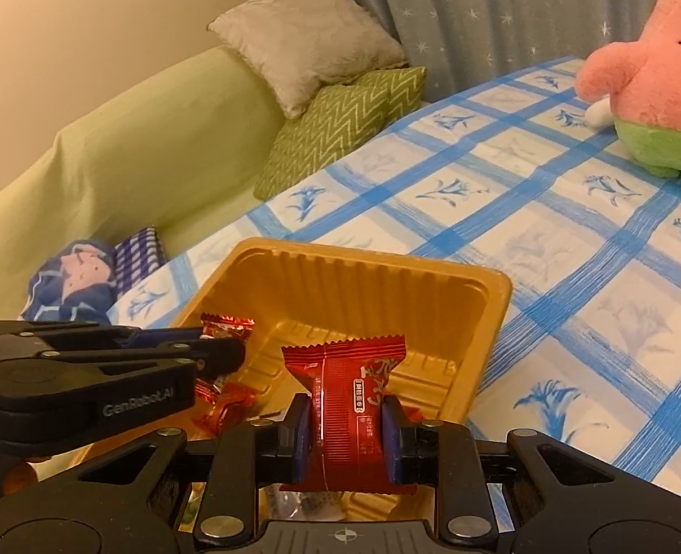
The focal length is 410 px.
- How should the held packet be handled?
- Grip gently to avoid crushing it.
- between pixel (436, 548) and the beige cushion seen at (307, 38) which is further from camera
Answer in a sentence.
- That's the beige cushion seen at (307, 38).
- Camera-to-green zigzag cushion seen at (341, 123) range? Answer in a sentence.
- The camera is 0.936 meters from the green zigzag cushion seen at (341, 123).
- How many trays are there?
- There is one tray.
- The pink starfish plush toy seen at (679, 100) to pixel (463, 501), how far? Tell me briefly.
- About 0.389 meters apart.
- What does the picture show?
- A gripper holds a red packet over an orange-yellow plastic tray on a blue and white patterned cloth, with a pale green sofa and cushions behind.
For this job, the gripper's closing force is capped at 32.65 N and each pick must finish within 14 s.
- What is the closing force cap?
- The closing force is capped at 32.65 N.
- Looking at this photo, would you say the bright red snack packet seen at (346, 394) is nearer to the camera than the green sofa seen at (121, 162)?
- Yep.
